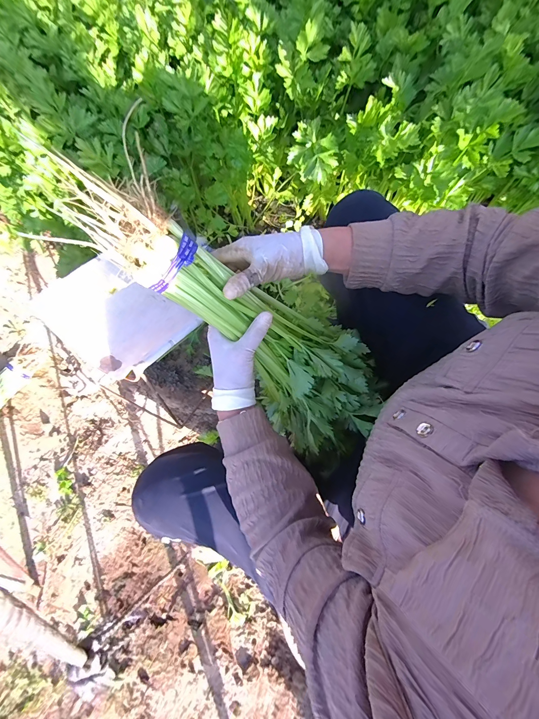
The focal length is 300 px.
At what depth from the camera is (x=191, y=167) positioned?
791 millimetres

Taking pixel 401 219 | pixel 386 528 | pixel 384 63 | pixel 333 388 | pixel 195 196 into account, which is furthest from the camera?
pixel 195 196

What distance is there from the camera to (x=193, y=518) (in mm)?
391

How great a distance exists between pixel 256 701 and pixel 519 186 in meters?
1.41

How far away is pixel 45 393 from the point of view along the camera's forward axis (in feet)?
3.38

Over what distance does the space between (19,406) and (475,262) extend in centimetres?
132.7

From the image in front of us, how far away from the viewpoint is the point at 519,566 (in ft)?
0.43

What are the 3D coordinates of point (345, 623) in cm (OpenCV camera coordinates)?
(5.0, 17.2, 19.3)

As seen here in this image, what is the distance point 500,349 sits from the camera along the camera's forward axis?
0.751ft

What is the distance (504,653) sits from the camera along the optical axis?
12.8cm

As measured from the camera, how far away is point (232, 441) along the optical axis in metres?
0.36

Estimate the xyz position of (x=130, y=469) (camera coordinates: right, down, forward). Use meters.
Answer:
(-0.421, 0.332, 0.899)

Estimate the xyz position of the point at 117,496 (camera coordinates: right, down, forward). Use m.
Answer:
(-0.457, 0.414, 0.894)

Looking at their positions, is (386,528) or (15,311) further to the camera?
(15,311)

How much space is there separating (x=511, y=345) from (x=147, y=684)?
1.16 m

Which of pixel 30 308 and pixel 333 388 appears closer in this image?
pixel 333 388

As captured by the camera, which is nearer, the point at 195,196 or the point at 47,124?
the point at 47,124

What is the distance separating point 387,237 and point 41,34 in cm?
104.9

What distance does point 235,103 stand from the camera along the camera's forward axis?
28.64 inches

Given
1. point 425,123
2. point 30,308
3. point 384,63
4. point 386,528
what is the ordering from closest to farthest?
point 386,528 < point 425,123 < point 384,63 < point 30,308

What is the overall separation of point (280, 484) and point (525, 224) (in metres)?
0.35

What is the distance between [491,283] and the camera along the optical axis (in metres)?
0.29

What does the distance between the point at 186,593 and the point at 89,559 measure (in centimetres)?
31.4
